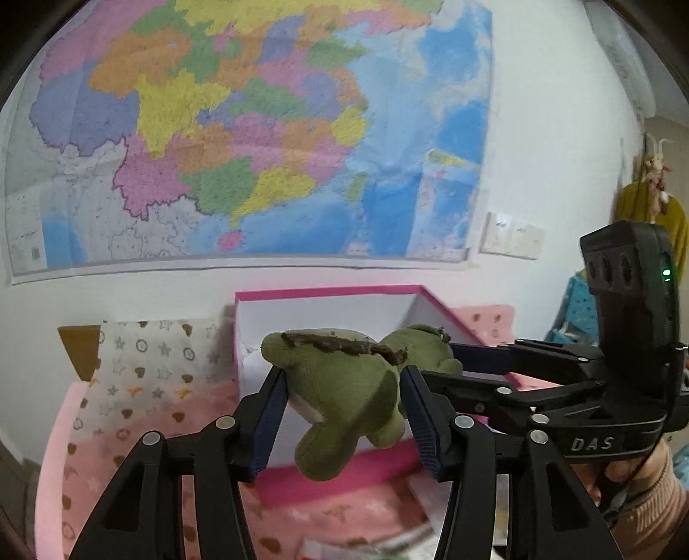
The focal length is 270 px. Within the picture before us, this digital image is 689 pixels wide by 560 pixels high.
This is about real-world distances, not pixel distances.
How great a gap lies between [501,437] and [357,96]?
0.387 m

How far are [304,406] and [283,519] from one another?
0.177m

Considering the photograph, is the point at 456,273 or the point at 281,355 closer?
the point at 281,355

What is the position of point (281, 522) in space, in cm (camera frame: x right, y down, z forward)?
(-5.9, 20.3, 17.5)

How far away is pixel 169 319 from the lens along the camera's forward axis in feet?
1.071

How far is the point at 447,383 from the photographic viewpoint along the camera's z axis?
11.2cm

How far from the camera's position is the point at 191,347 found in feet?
1.076

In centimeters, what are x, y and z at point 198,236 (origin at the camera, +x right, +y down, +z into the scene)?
(-19.1, -8.5, 30.0)

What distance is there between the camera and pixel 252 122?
0.865ft

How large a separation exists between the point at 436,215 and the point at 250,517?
0.475 metres

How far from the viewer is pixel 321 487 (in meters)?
0.185

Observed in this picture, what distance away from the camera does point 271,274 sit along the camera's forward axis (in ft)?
1.181

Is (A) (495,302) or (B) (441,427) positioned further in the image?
(A) (495,302)

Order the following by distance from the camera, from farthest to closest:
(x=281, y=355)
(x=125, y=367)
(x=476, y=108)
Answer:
(x=476, y=108), (x=125, y=367), (x=281, y=355)

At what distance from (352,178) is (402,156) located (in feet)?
0.281

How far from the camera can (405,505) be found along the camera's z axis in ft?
0.673

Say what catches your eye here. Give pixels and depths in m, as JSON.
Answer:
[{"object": "green plush toy", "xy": [340, 388], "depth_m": 0.106}, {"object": "big map", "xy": [241, 129], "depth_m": 0.264}]

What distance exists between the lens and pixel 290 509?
190 millimetres
